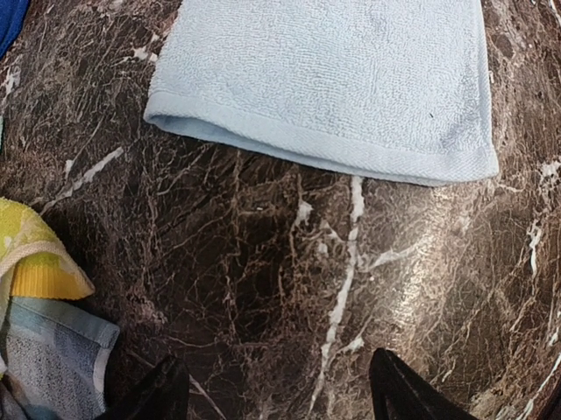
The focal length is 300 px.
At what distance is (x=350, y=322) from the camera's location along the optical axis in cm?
13.6

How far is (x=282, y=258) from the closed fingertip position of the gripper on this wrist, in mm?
56

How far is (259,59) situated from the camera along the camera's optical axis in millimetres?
132

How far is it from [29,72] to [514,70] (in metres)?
0.323

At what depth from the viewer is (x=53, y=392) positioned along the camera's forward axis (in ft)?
0.441

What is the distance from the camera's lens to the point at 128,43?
145 mm

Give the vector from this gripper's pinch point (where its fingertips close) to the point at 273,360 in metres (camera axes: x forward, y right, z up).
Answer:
(0.047, -0.002, -0.021)

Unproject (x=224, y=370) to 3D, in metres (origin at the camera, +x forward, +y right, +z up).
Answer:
(0.142, -0.025, -0.084)

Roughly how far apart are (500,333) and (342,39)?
182 millimetres

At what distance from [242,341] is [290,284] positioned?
0.039m

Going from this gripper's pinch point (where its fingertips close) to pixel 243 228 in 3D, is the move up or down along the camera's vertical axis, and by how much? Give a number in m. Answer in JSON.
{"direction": "up", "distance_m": 0.046}

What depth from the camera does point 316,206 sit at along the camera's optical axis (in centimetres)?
13.6

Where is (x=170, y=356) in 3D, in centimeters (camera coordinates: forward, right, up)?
(14.5, -5.6, -8.0)

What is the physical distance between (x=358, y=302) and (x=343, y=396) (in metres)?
0.056

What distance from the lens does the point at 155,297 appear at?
0.475 ft

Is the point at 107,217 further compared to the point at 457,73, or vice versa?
the point at 107,217

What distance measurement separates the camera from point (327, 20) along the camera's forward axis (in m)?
0.133

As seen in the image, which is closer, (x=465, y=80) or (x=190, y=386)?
(x=465, y=80)

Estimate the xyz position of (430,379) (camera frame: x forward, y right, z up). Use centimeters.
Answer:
(13.1, 8.7, -9.2)

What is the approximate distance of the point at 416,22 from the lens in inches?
4.95

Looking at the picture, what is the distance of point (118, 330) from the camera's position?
14.4 cm

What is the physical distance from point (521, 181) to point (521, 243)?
0.112 ft

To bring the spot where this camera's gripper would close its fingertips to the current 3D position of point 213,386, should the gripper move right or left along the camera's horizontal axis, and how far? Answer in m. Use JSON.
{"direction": "left", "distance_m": 0.035}

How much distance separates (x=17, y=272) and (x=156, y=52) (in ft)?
0.508
